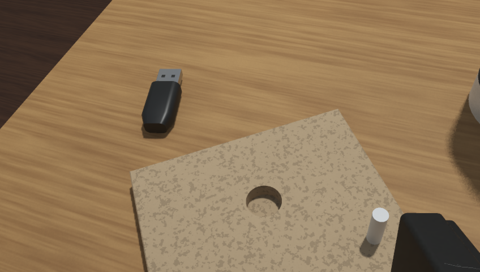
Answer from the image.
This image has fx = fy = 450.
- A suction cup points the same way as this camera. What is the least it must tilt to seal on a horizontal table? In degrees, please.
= 40
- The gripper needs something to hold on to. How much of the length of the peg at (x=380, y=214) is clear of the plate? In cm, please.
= 1.7
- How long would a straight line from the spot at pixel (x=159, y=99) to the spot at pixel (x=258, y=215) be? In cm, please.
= 7.8
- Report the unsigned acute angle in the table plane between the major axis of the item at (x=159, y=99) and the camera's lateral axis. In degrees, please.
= 84
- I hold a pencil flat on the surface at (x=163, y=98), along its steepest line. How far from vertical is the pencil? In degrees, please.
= 90
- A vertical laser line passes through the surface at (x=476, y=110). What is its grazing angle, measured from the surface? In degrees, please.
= 0
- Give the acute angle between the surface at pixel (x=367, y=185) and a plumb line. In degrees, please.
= 90
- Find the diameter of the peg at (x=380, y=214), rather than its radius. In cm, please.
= 0.5
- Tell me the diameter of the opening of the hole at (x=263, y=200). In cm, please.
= 1.4
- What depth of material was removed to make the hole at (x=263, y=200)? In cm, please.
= 0.7
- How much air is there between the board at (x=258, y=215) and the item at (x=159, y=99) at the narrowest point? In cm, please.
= 2.2
